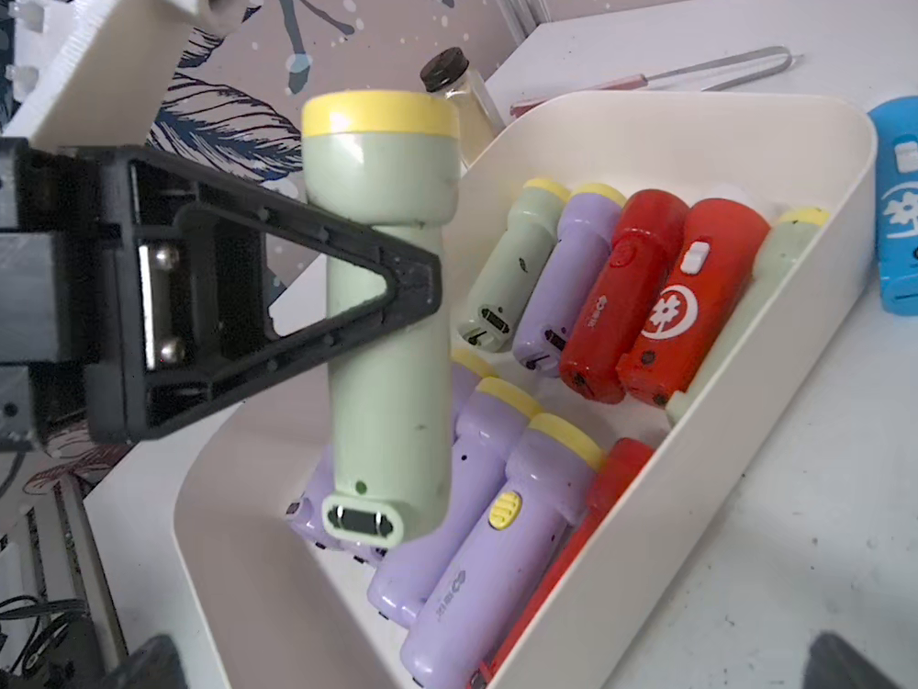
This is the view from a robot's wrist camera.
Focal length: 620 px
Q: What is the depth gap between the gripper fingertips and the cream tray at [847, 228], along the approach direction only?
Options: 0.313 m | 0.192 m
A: 0.192 m
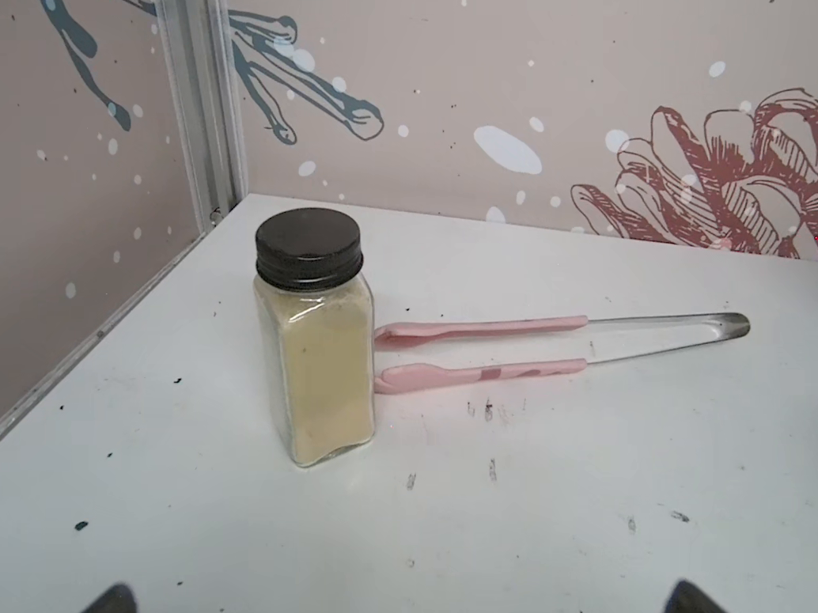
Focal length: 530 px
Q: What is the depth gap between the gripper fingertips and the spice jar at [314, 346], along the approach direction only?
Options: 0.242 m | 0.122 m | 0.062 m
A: 0.122 m
